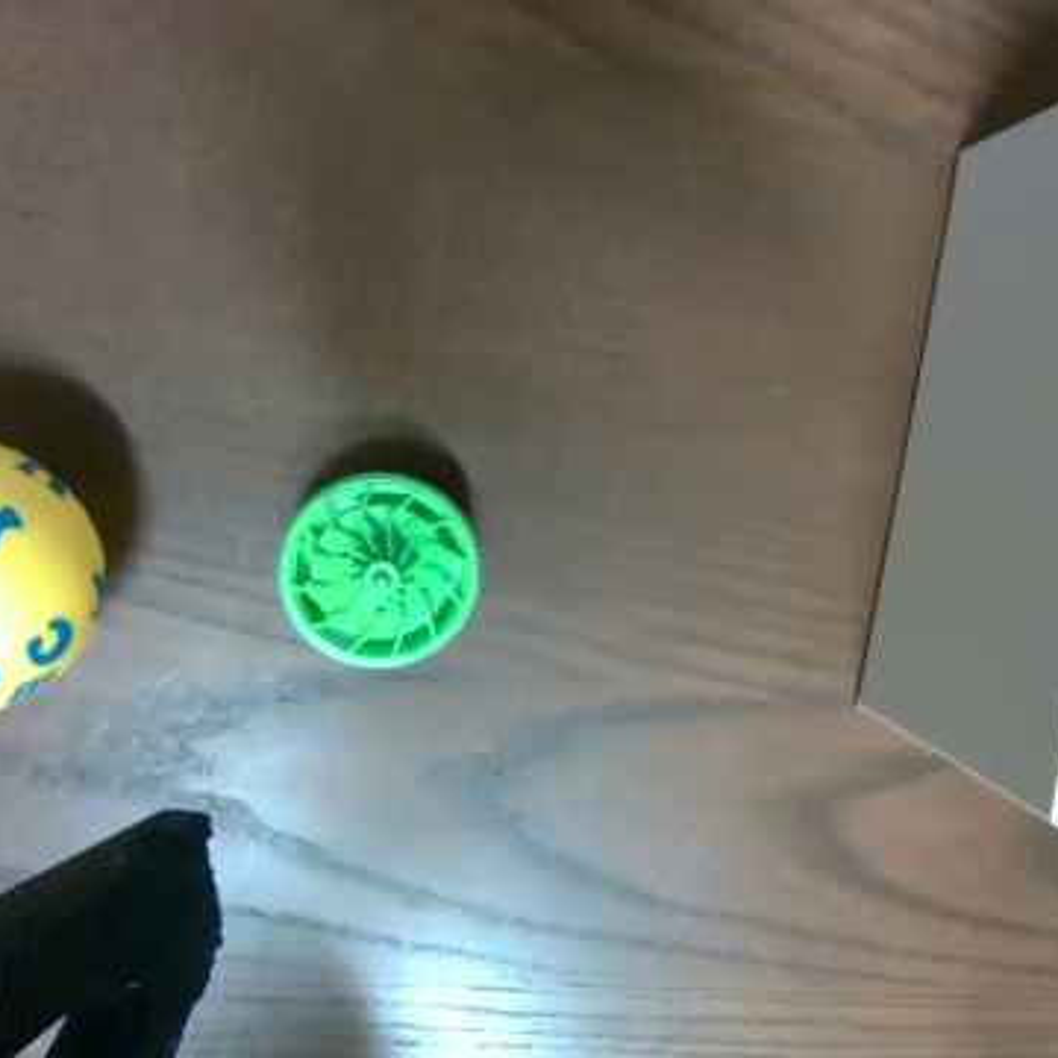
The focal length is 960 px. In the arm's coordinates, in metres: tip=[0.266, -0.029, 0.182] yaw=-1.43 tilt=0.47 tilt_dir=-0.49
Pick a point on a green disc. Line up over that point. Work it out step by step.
Green disc: pixel (383, 565)
Where the gripper would land: (469, 607)
Error right in the picture: about -0.023 m
Error up in the picture: about 0.011 m
Picture right, in the arm's axes = (cos(yaw), sin(yaw)) = (cos(-1.43), sin(-1.43)) = (0.140, -0.990)
Picture up, in the arm's axes = (-sin(yaw), cos(yaw)) = (0.990, 0.140)
Move = error right * picture right + error up * picture up = -0.023 * (0.140, -0.990) + 0.011 * (0.990, 0.140) = (0.008, 0.024) m
Target = tip + move = (0.266, -0.029) + (0.008, 0.024) = (0.274, -0.005) m
Length of the move = sqrt(0.008^2 + 0.024^2) = 0.025 m
Already lined up (within 0.02 m)? 0.025 >= 0.02, so no
